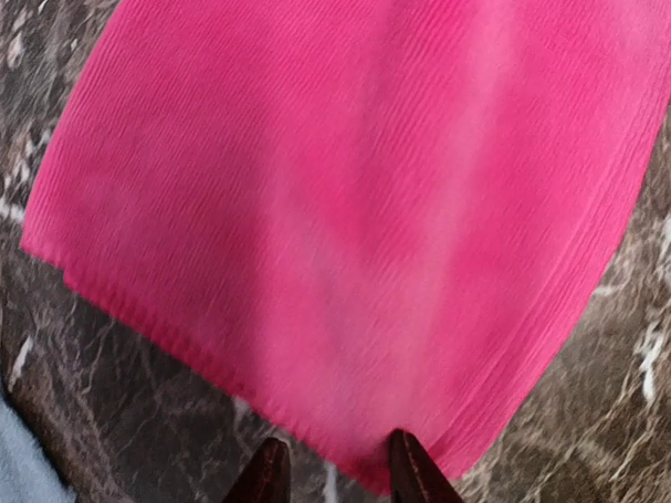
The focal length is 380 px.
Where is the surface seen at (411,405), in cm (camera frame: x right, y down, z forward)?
(1.9, 3.8, 8.8)

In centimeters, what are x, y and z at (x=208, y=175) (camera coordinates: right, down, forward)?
(-3.1, -1.9, 8.9)

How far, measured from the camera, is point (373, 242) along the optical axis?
8.5 centimetres

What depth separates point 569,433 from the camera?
9.9cm

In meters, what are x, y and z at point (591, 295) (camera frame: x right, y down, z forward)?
(0.074, 0.013, 0.091)

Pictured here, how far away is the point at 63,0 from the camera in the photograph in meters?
0.097

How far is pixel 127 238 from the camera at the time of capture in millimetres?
94

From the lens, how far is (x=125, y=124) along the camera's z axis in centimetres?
9.0

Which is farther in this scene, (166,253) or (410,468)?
(166,253)

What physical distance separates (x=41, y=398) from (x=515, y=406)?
0.189 metres

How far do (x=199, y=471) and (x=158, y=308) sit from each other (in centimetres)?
7.0

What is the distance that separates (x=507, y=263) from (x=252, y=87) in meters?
0.074

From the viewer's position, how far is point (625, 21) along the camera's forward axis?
0.071 meters

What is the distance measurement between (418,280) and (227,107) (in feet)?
0.203

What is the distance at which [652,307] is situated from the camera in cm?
8.9

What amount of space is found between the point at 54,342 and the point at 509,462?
0.571ft

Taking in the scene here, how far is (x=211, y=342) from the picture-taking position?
9.6 cm

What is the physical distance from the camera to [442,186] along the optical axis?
0.082 metres

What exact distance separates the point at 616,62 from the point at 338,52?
0.074 meters
